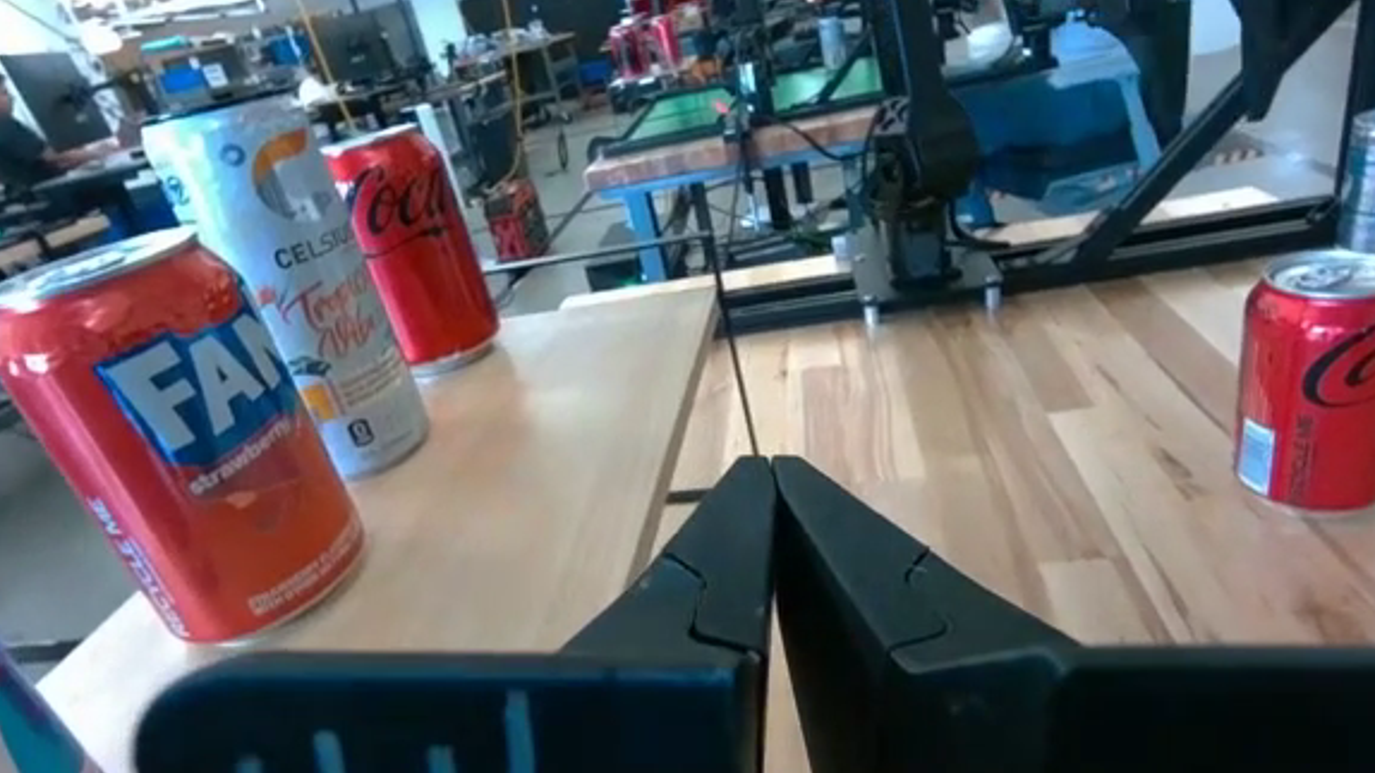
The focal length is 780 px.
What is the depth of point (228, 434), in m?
0.22
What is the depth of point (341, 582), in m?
0.26
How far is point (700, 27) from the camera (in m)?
1.92
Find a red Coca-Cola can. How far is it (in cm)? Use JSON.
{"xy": [386, 163], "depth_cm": 37.5}
